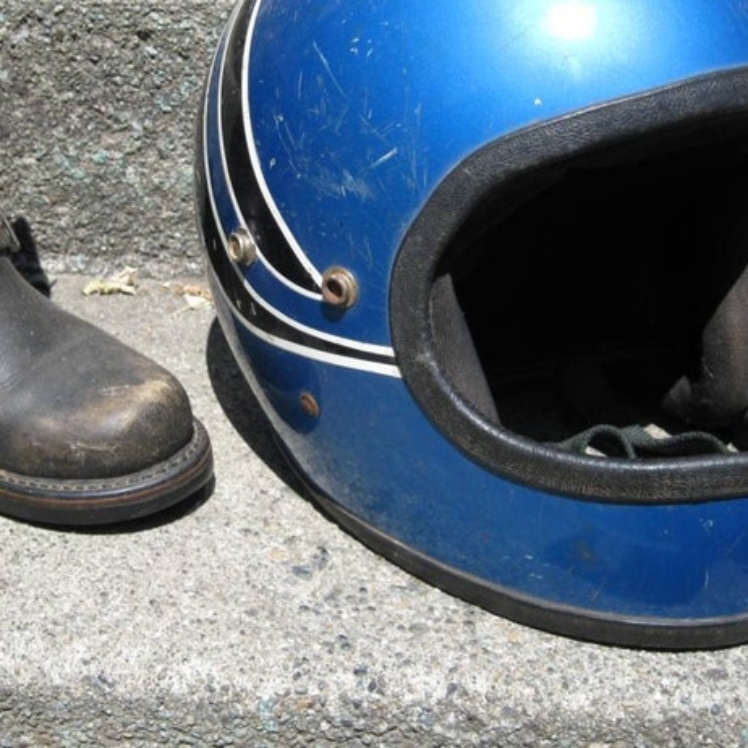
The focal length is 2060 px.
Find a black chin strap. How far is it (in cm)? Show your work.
Location: (641, 442)
Endpoints: (554, 444), (729, 447)
Size in pixels = sqrt((729 - 554)^2 + (447 - 444)^2) = 175 px
True size: about 7.1 cm
Depth = focal length * true size / size in pixels = 2060 * 7.1 / 175 = 83.6 cm
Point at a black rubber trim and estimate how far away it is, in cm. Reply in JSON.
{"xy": [585, 619], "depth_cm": 73.8}
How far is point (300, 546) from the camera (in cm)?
79.3
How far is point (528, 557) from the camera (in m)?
0.735
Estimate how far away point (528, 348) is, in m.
0.905
